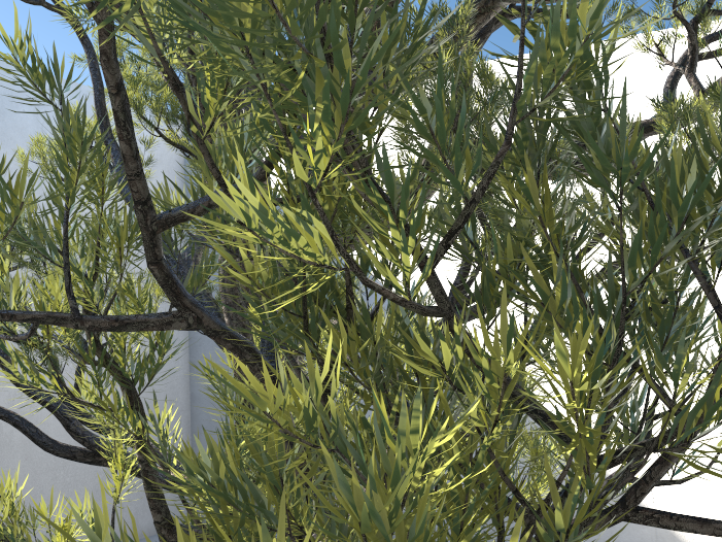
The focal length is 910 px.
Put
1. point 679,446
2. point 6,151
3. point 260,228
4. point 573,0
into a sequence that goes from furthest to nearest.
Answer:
point 6,151
point 260,228
point 679,446
point 573,0

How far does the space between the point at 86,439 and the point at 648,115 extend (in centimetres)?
367

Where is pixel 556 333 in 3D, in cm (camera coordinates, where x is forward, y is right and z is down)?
(26, 6, 2)

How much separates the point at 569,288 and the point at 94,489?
538 cm

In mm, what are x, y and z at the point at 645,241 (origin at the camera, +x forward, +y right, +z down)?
(305, 94, -10)

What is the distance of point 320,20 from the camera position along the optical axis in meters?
0.23

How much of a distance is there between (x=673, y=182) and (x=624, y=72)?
4.82m

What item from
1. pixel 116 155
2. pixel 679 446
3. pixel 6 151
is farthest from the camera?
pixel 6 151

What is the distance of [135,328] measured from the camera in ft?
1.50

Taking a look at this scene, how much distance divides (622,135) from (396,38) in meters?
0.09

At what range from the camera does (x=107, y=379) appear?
0.58 metres

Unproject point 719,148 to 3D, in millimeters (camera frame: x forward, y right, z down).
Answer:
(310, 120, -41)

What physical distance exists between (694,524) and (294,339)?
0.17 m

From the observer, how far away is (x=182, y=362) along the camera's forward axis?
238 inches

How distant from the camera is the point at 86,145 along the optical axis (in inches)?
17.9

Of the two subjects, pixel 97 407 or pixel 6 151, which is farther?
pixel 6 151

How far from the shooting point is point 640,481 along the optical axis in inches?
12.7

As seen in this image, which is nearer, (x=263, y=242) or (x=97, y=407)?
(x=263, y=242)

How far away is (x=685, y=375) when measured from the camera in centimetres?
32

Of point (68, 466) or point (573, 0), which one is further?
point (68, 466)

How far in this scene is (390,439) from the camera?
0.80ft

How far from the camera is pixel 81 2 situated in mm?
278

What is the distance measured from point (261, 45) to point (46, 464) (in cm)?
516
